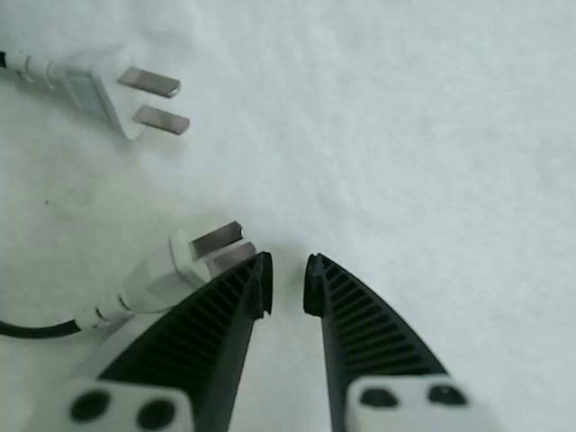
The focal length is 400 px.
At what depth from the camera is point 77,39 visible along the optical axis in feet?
0.440

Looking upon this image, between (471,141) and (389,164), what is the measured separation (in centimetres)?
3.0

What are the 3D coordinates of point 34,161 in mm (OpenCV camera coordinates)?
(-92, -19, 143)

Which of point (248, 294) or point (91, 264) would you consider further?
point (91, 264)

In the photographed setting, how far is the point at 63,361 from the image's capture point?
151 mm

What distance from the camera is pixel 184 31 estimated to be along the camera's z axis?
13.8 centimetres

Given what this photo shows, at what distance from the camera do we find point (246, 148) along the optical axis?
0.143m

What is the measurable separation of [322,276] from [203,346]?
0.046m

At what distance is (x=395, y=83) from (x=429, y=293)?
0.077 meters

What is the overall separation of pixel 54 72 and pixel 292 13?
77 millimetres

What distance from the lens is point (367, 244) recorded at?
148mm

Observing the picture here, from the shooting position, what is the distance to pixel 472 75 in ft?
0.464

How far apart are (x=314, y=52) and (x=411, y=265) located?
0.083m

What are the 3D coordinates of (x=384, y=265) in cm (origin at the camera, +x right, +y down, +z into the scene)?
(3.3, 1.8, 14.9)

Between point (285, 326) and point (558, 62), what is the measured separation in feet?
0.443

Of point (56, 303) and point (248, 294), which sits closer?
point (248, 294)

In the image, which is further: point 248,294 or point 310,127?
point 310,127

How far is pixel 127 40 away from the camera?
135 mm

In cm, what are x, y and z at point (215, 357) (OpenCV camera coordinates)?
(-1.7, 3.0, 8.7)

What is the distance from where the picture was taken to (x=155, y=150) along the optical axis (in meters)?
0.143

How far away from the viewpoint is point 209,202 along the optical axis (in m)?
0.145
